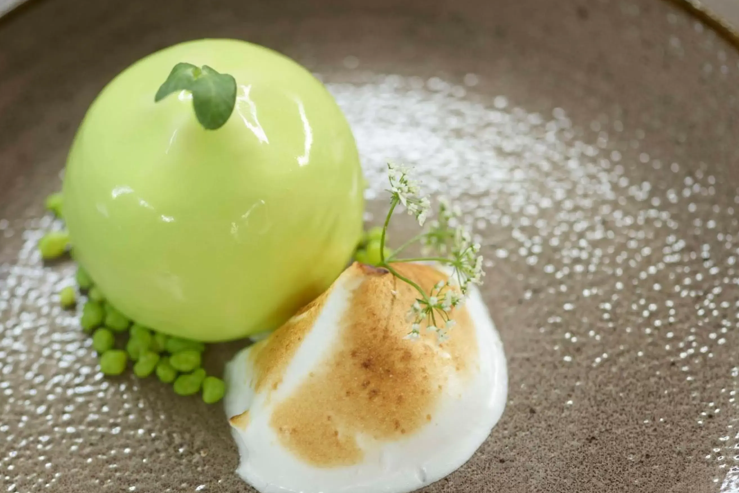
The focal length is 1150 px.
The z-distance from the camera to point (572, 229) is 275 millimetres.
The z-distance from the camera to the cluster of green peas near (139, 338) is 257 millimetres.
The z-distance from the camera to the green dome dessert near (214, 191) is 230 millimetres.
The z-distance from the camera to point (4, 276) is 268 millimetres.
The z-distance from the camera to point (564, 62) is 295 millimetres.
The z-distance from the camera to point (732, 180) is 273 millimetres.
